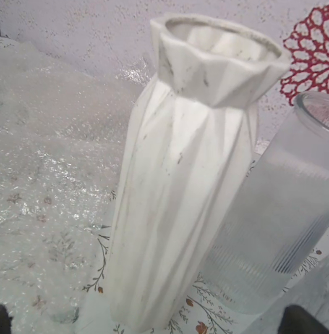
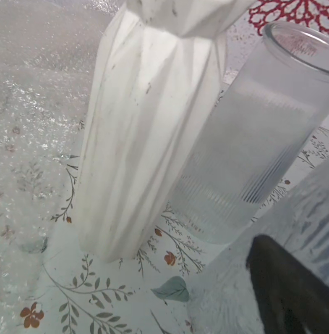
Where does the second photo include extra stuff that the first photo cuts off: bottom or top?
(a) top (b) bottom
b
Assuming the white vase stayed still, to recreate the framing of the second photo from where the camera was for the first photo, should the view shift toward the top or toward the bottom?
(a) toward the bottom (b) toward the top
a
